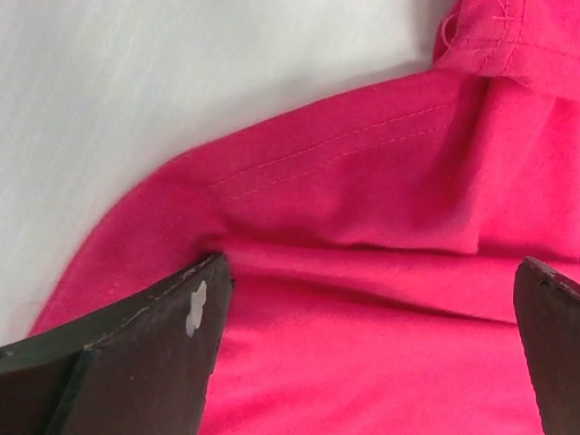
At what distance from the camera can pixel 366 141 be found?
158 millimetres

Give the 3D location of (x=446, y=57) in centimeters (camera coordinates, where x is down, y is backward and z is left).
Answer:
(-5.1, -14.8, -4.9)

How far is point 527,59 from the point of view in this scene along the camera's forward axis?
148mm

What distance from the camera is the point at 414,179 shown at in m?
0.165

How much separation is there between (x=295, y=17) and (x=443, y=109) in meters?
0.057

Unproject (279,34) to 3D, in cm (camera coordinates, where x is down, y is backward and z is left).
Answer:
(-5.2, -14.0, 0.3)

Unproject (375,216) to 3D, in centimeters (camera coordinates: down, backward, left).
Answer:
(0.0, -16.4, -2.9)

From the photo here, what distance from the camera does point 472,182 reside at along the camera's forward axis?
163 millimetres

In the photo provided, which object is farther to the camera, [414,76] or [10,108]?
[414,76]

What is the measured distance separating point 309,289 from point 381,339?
3.9 centimetres

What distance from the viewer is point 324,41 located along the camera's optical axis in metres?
0.145

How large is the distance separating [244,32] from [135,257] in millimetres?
72

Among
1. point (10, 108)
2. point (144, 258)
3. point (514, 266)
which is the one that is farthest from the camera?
point (514, 266)

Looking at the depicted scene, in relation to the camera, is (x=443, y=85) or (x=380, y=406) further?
(x=380, y=406)

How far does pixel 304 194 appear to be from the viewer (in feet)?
0.520

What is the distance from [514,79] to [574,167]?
0.180 feet

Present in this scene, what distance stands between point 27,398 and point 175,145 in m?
0.086

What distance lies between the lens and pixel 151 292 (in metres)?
0.117

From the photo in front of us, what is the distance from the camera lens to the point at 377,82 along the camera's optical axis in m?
0.154

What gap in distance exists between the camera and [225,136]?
0.482ft

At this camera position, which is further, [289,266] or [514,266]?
[514,266]

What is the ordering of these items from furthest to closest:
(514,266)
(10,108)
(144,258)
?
1. (514,266)
2. (144,258)
3. (10,108)

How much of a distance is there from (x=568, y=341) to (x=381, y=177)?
0.265 ft
